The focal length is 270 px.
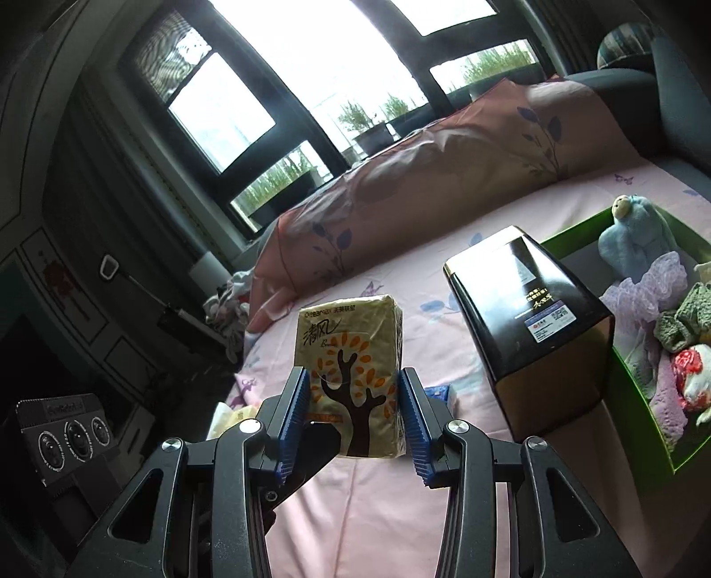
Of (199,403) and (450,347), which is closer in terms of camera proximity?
(450,347)

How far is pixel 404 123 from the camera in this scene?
1.060 metres

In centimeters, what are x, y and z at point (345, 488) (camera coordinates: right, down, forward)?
(-0.8, 19.8, 24.8)

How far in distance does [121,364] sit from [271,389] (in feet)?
6.947

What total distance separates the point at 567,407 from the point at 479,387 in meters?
0.109

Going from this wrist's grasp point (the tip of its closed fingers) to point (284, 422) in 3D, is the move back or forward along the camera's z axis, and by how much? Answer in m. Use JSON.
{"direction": "back", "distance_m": 0.049}

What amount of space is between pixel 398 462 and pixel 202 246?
1357 mm

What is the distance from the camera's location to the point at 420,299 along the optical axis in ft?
1.389

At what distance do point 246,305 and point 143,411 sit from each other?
163.1 cm

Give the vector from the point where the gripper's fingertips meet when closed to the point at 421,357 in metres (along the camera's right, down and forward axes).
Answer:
(0.086, 0.030, 0.207)

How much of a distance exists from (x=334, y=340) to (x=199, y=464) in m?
0.077

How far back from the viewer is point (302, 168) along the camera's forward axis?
123.0cm

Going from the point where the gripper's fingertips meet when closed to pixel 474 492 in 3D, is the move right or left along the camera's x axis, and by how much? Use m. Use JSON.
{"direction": "right", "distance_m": 0.028}

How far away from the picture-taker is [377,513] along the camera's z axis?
206 millimetres

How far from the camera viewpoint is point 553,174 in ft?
1.340

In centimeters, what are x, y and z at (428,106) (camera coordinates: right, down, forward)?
(33.3, -87.4, 95.1)

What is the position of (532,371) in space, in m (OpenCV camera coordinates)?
(0.099, 0.037, 0.125)

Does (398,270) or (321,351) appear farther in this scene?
(398,270)

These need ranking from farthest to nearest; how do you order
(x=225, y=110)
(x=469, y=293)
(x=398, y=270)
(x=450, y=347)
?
(x=225, y=110) → (x=398, y=270) → (x=450, y=347) → (x=469, y=293)

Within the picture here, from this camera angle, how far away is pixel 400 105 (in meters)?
1.006

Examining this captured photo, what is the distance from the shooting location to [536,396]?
0.139m

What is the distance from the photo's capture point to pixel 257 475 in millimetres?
64

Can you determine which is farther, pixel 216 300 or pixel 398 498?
pixel 216 300

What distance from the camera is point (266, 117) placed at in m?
1.035

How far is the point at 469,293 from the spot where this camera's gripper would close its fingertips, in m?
0.117

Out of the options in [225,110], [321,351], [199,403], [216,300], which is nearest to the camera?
[321,351]

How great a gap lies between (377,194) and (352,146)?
0.805 meters
